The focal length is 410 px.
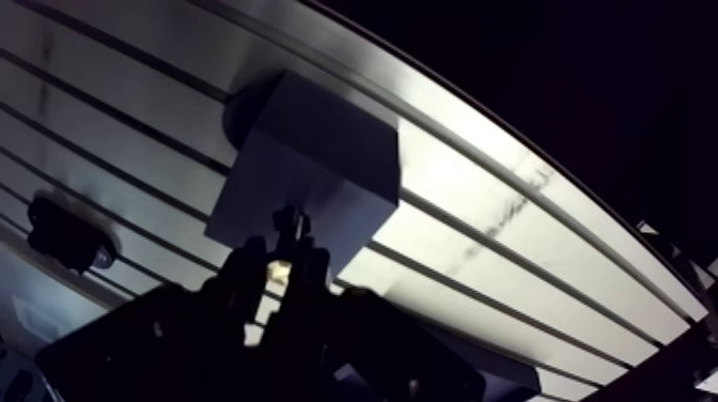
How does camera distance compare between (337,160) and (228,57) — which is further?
(228,57)

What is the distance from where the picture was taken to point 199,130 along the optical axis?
0.248 meters

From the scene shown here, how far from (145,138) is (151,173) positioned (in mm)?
30

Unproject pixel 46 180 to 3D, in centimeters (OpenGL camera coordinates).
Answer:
(-27.2, 2.8, -28.6)

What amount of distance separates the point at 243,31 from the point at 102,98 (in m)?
0.117

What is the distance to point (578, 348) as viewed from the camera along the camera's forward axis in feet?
1.222

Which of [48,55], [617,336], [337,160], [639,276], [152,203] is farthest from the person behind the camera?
[617,336]

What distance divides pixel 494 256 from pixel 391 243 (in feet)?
0.261

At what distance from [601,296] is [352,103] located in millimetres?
280

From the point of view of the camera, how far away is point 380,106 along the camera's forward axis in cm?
23.1

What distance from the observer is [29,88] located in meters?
0.229

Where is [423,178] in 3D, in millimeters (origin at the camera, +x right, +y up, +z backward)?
(44, 22, -258)

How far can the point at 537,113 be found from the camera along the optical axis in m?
0.980

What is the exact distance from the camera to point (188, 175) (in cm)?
27.1

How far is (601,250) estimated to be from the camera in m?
0.291

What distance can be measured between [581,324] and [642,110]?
36.47 inches

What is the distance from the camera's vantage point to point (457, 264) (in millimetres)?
303

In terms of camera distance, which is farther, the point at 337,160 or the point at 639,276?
the point at 639,276

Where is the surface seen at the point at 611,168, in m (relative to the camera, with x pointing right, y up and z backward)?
(0.772, 0.131, -1.050)

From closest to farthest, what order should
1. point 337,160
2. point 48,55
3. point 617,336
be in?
point 337,160
point 48,55
point 617,336

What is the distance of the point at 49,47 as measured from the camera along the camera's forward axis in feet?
0.687

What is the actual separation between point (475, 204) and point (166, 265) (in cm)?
26.3

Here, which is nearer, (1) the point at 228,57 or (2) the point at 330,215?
(2) the point at 330,215
